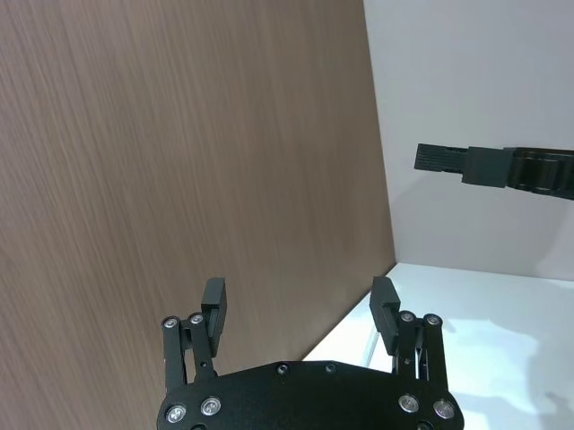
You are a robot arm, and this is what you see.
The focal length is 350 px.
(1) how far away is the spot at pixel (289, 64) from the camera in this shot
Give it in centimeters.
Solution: 51 centimeters
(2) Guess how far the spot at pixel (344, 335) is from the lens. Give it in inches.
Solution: 23 inches
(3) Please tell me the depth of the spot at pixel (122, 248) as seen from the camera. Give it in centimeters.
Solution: 34 centimeters
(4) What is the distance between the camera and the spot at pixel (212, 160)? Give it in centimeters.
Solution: 41 centimeters
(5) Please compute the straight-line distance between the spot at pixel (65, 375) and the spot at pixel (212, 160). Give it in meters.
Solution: 0.25 meters
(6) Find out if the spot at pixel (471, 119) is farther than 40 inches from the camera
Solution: nope
